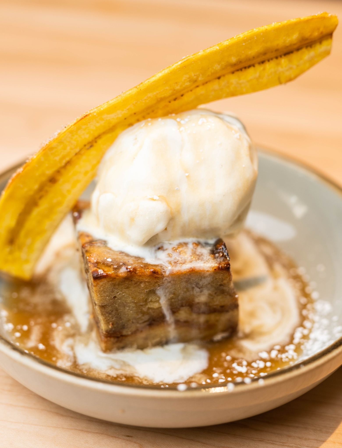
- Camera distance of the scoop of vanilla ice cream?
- 25.7 centimetres
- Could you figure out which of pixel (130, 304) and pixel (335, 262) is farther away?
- pixel (335, 262)
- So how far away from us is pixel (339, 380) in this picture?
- 26.1 centimetres
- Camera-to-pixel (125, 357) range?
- 26.5 centimetres
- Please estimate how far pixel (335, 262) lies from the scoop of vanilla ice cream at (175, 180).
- 9.1 centimetres
